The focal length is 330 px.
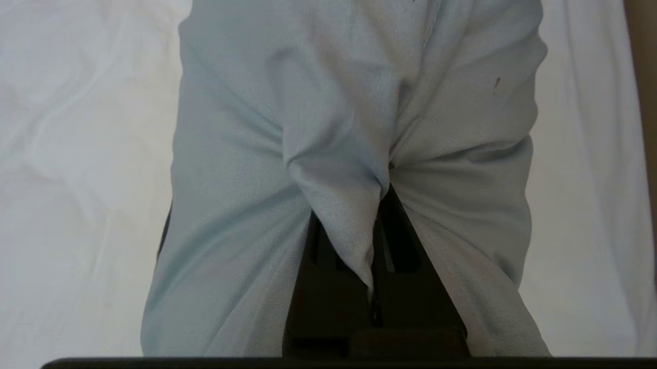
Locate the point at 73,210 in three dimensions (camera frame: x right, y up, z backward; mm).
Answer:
(-300, -28, -387)

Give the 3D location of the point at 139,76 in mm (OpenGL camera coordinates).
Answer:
(-249, 145, -433)

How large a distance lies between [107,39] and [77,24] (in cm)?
6.1

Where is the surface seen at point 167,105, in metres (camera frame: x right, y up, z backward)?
(-0.202, 0.102, -0.415)

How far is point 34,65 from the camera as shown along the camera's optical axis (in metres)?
0.459

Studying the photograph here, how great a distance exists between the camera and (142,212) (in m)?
0.376

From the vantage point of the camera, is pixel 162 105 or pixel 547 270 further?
pixel 162 105

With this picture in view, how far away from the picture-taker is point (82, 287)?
35.9 cm

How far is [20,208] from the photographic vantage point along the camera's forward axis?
39.5 centimetres

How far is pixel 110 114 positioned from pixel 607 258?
0.598 meters

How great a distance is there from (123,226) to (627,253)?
54.8 centimetres

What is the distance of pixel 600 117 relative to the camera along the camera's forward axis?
0.382 m

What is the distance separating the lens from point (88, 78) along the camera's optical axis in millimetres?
442

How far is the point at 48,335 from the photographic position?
34.9 centimetres

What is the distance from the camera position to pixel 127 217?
377mm

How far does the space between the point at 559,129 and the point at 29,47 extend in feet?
2.331

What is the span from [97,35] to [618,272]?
0.704m

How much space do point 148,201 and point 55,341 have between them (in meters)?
0.170

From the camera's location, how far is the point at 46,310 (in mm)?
356
